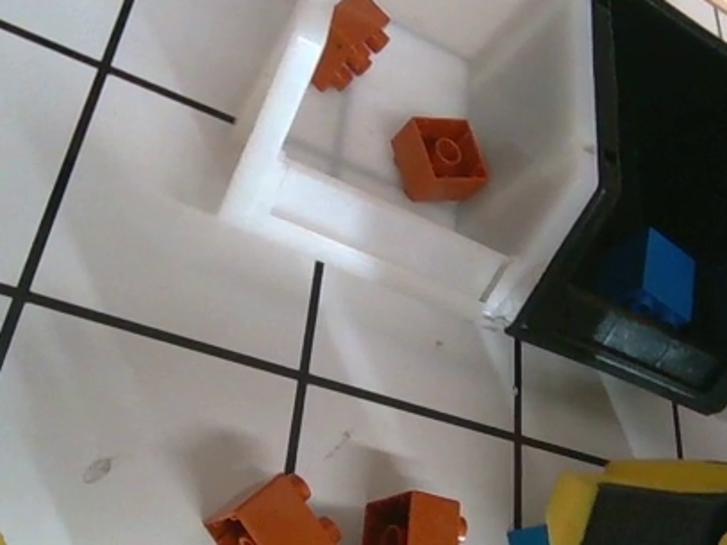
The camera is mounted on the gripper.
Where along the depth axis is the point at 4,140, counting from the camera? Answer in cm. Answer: approx. 24.1 centimeters
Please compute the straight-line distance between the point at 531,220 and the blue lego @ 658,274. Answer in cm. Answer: approx. 9.8 centimeters
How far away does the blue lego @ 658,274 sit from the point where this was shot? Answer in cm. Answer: approx. 33.2 centimeters
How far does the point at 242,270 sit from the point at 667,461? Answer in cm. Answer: approx. 17.0 centimeters
